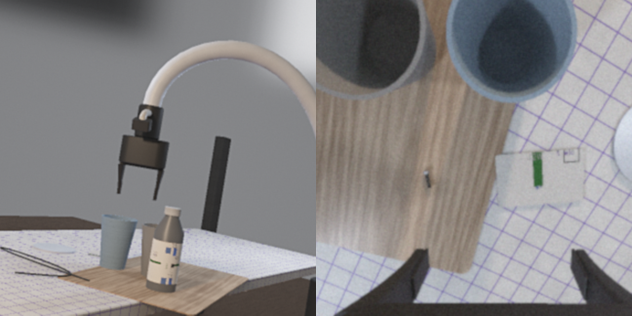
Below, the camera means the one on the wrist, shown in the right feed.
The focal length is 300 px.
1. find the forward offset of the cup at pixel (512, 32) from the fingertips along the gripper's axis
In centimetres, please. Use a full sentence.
The fingertips would come level with the cup at pixel (512, 32) after a forward move of 13.2 centimetres.
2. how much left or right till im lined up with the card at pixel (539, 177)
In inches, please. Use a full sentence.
Compared with the fingertips, the card at pixel (539, 177) sits off to the side by 1.5 inches right.
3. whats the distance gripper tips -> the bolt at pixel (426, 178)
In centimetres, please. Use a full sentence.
The gap between the jaw tips and the bolt at pixel (426, 178) is about 15.2 centimetres.
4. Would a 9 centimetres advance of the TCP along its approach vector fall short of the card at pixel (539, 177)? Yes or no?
yes
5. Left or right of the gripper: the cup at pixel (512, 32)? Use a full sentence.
For alignment with the cup at pixel (512, 32), the direction of travel is right.
